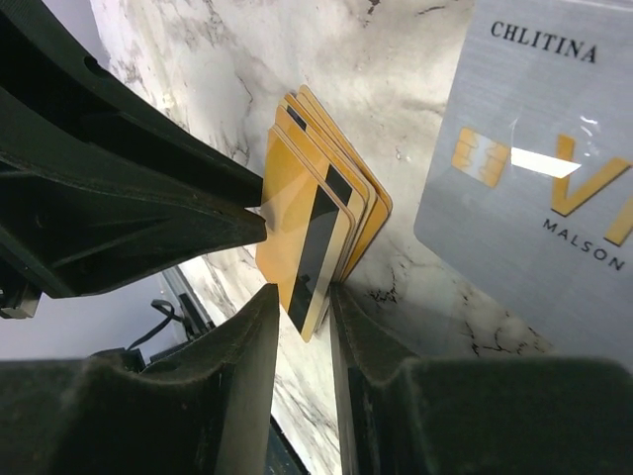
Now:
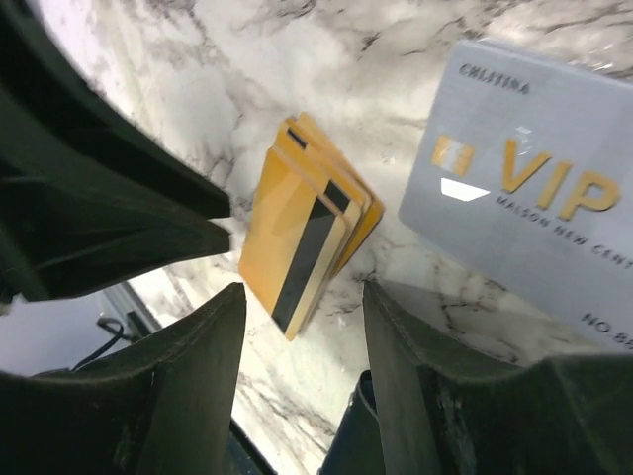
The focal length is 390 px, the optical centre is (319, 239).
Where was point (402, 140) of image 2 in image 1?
[419, 130]
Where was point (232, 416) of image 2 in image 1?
[271, 412]
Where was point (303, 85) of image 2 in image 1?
[306, 63]
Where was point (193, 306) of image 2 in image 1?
[229, 298]
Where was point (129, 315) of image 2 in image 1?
[180, 297]
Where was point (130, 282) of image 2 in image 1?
[175, 267]
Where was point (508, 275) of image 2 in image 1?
[559, 329]
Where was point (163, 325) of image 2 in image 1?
[208, 310]
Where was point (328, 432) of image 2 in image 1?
hidden
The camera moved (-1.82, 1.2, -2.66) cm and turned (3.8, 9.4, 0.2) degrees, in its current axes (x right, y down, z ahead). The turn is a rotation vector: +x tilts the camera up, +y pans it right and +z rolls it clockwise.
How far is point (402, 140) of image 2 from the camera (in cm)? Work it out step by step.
Same point in image 1: (419, 130)
Lens distortion: small
With the camera's turn undone = (419, 130) rotated by (-3.8, -9.4, -0.2) degrees = (352, 160)
Parallax in x = 352 − 402 = -50 px
Pixels from centre = 352 − 319 = 33 px
Depth = (focal length × move right − pixels from centre × move ahead) ÷ parallax = (390 × (-1.82) − 33 × (-2.66)) ÷ (-50) = (-709.8 − (-87.78)) ÷ (-50) = -622.02 ÷ (-50) = 12.4 cm
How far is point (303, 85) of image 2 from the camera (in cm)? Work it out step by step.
Same point in image 1: (306, 63)
Lens distortion: small
With the camera's turn undone = (306, 63) rotated by (-3.8, -9.4, -0.2) degrees = (242, 90)
Parallax in x = 242 − 303 = -61 px
Pixels from centre = 242 − 319 = -77 px
Depth = (focal length × move right − pixels from centre × move ahead) ÷ parallax = (390 × (-1.82) − (-77) × (-2.66)) ÷ (-61) = (-709.8 − 204.82) ÷ (-61) = -914.62 ÷ (-61) = 15.0 cm
